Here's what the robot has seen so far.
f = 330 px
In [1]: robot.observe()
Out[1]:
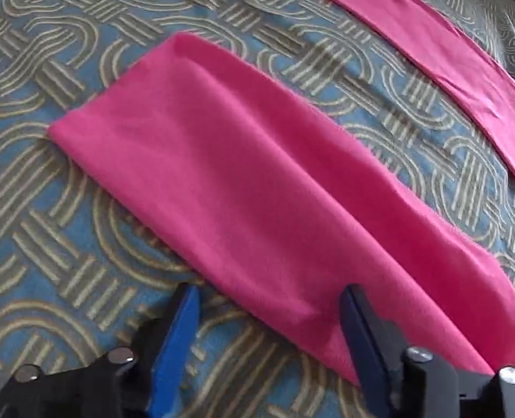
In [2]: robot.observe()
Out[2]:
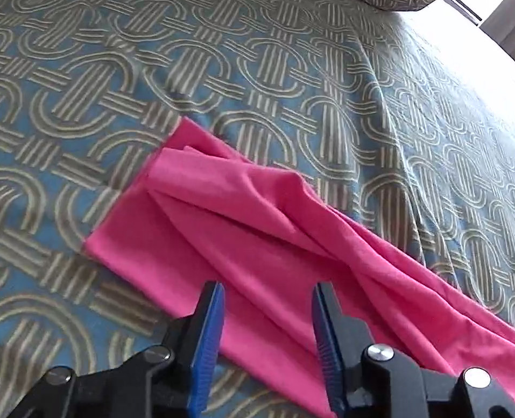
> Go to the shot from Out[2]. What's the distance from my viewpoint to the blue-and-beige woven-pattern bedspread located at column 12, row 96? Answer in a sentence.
It's about 175 mm away.
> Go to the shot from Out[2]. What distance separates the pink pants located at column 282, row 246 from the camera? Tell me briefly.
Roughly 185 mm.
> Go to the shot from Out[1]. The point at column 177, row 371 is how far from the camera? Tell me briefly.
Maybe 87 mm.
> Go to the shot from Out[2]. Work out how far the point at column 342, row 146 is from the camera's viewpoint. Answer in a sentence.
I'd estimate 257 mm.
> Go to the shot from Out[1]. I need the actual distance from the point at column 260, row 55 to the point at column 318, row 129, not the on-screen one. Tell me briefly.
Somewhere around 68 mm.
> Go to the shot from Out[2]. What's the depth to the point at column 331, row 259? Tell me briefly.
Estimated at 190 mm.
